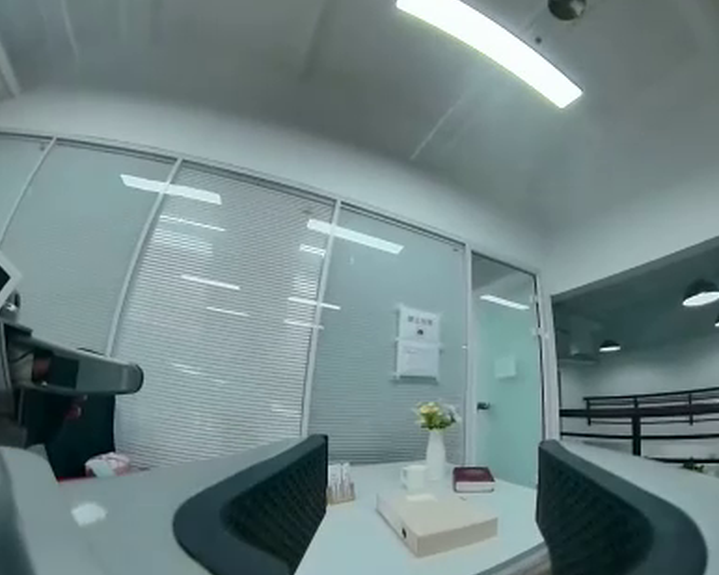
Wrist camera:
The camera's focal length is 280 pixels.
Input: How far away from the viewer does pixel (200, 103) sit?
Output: I'd say 1796 millimetres.
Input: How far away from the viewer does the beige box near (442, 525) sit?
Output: I'd say 523 millimetres.
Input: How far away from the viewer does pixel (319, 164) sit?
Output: I'd say 1946 millimetres.
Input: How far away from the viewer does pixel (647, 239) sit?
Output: I'd say 1452 millimetres.
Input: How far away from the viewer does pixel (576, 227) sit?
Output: I'd say 2142 millimetres.
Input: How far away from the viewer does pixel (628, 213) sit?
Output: I'd say 1629 millimetres.
